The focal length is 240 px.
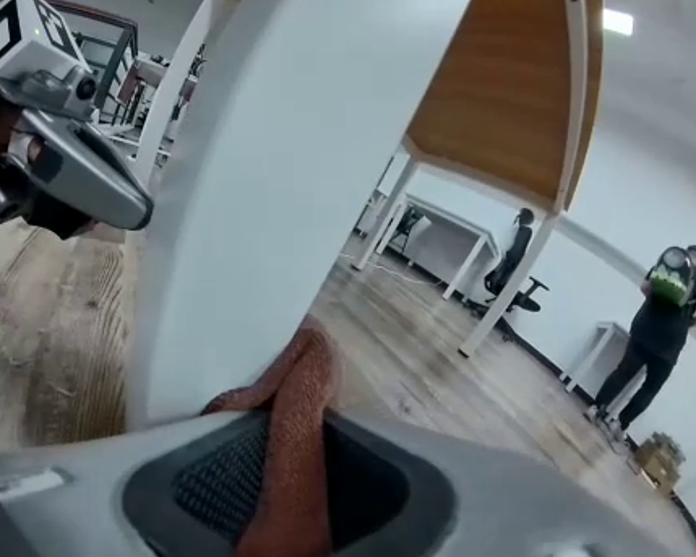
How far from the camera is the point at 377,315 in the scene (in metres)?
0.833

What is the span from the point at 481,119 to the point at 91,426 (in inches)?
40.93

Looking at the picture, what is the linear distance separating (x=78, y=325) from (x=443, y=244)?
3.471 metres

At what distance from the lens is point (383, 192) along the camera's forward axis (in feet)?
11.888

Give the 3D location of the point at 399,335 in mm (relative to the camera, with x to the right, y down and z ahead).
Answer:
(168, 179, 777)

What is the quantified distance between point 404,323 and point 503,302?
411 millimetres

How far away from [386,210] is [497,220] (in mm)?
2243

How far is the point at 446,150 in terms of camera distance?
1.010m

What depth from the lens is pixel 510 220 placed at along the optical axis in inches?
106.66

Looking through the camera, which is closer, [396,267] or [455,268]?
[396,267]

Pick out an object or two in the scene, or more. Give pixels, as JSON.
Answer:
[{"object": "reddish-brown cloth", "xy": [281, 470]}, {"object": "leg", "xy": [172, 88]}]

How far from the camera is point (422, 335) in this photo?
909 millimetres

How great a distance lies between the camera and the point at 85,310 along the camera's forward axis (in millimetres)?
207

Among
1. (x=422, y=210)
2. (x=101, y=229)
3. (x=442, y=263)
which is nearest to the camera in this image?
(x=101, y=229)

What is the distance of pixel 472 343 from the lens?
3.152 ft

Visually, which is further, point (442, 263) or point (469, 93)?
point (442, 263)

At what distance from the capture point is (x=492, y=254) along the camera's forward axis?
2668 millimetres

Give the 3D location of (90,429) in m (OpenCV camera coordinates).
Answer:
(-0.220, 0.137, 0.119)
